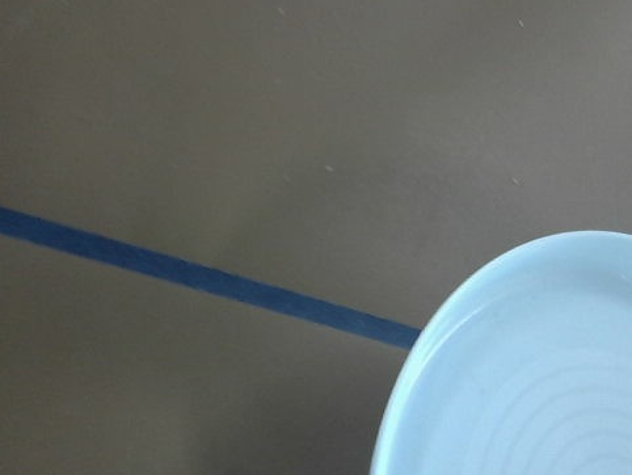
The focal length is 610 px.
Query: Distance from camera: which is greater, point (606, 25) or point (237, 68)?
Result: point (606, 25)
